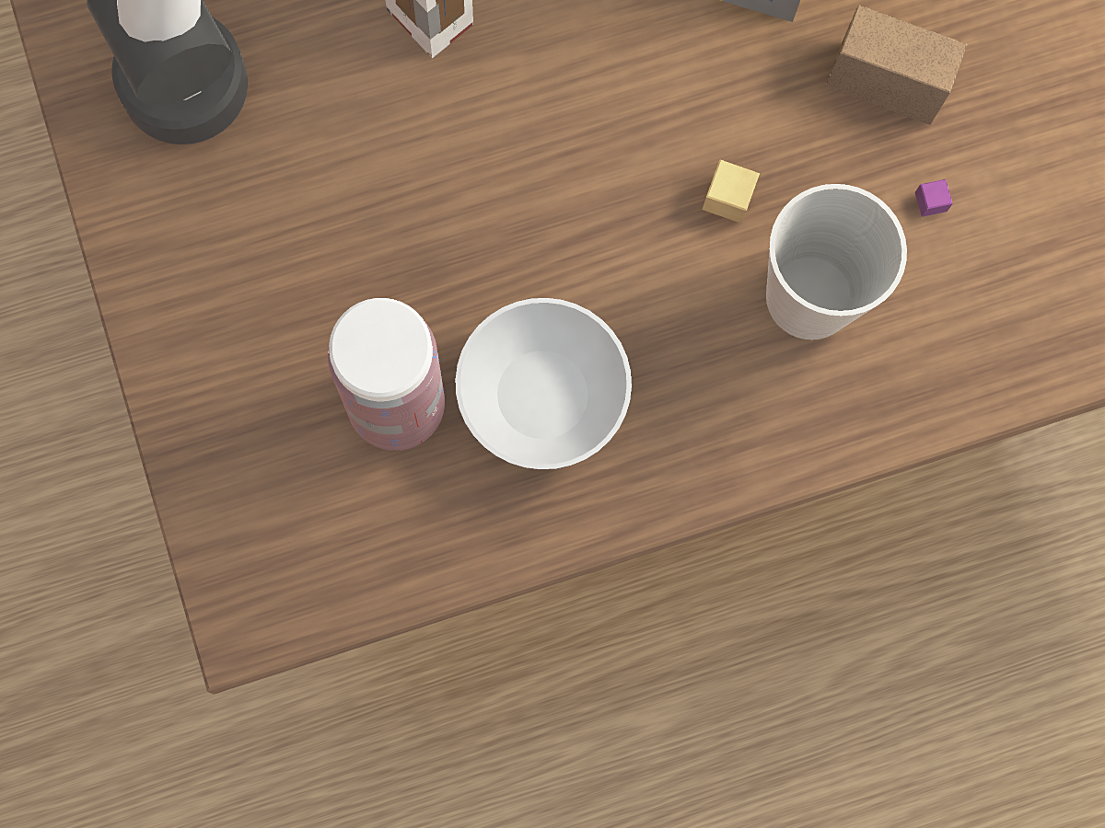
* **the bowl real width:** 108 mm
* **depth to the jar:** 1000 mm
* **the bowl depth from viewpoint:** 1150 mm
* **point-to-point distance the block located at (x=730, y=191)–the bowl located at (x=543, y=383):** 171 mm
